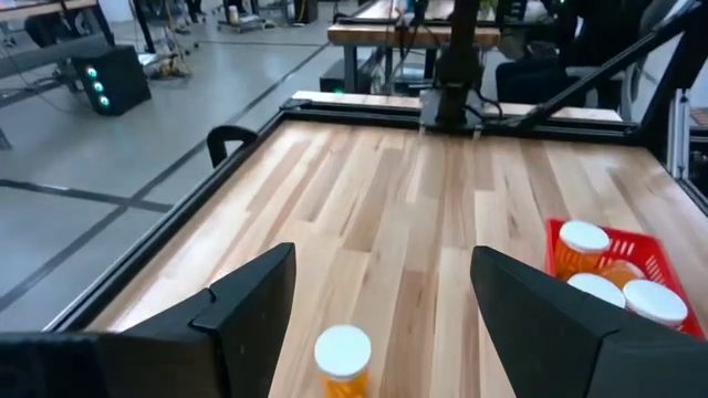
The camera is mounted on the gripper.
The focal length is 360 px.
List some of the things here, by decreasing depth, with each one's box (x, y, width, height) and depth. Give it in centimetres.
- black computer tower: [72, 45, 80, 71], 296.6 cm
- black computer tower: [320, 59, 52, 35], 210.7 cm
- red plastic basket: [545, 219, 160, 120], 38.8 cm
- orange pill bottle: [554, 220, 57, 61], 36.5 cm
- orange pill bottle: [598, 261, 47, 29], 35.4 cm
- orange pill bottle: [314, 325, 58, 73], 27.8 cm

